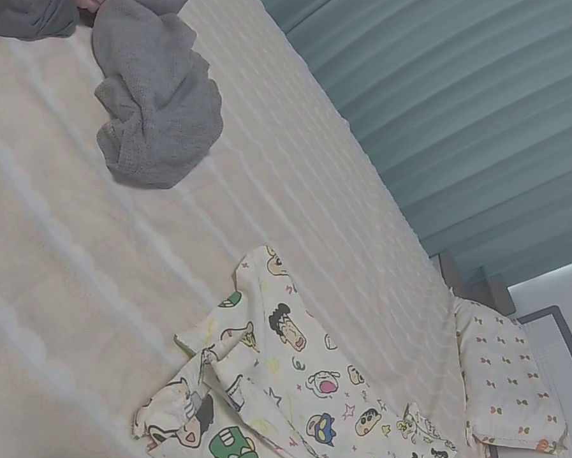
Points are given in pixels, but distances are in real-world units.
Question: Distance between point (182, 325) and point (331, 411) please
Answer: 21.8 cm

Question: Could you work out the distance between point (504, 262) and point (340, 161)?
Answer: 124.0 cm

Question: How much is the distance from point (189, 73) to point (287, 221)?
Answer: 25.2 cm

Question: As seen in the photo, which lies farther from the camera: point (493, 246) or point (287, 221)?
Answer: point (493, 246)

Question: Please report the distance between the lens and point (331, 411).
Answer: 36.3 cm

Question: How far away from the viewer does point (504, 262) sit?
Answer: 156.2 cm

